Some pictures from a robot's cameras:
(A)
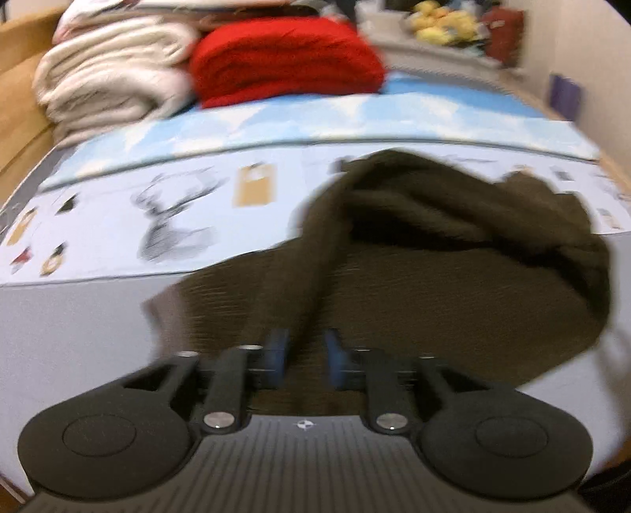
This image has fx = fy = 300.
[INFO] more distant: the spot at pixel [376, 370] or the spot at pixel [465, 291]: The spot at pixel [465, 291].
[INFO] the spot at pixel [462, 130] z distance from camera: 65.7 centimetres.
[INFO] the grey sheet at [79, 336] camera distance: 30.1 centimetres.
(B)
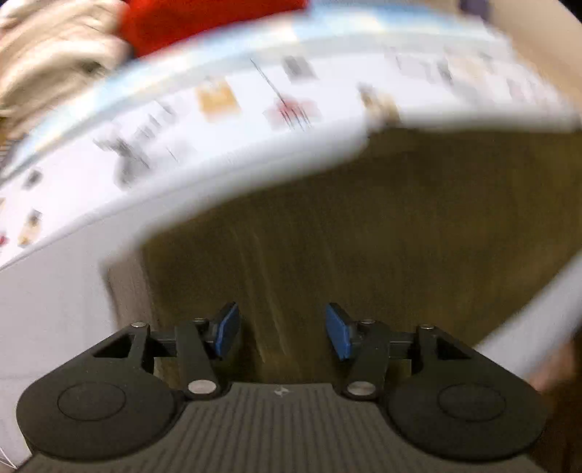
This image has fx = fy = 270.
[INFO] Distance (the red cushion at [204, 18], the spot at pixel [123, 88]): 31.7 centimetres.
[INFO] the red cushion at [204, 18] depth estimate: 56.3 centimetres.
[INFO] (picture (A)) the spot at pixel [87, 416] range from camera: 4.8 centimetres.
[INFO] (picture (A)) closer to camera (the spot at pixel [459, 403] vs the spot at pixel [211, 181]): The spot at pixel [459, 403].
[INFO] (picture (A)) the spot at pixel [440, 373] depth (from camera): 8.0 centimetres.
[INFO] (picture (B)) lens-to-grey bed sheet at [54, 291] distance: 24.2 centimetres.
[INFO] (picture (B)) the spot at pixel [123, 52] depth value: 54.9 centimetres.
